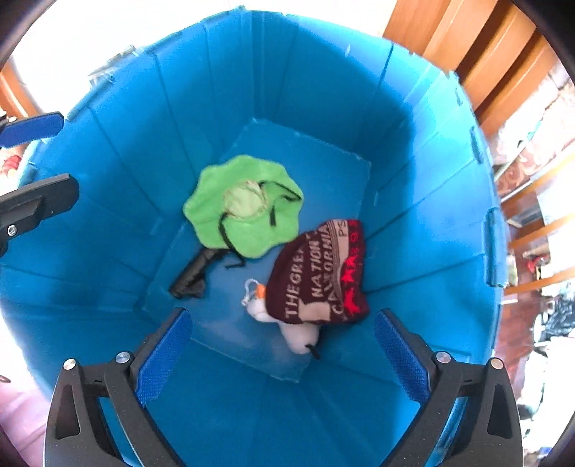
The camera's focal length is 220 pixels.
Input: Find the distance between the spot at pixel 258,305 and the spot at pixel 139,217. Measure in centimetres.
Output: ~21.8 cm
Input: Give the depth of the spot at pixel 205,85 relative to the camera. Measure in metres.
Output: ~0.262 m
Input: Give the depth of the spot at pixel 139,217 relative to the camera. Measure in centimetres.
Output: ~26.8 cm
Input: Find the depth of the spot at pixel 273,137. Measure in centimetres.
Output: ~45.6 cm
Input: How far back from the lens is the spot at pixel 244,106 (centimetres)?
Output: ~40.5 cm
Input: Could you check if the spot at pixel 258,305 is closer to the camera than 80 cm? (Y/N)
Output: Y
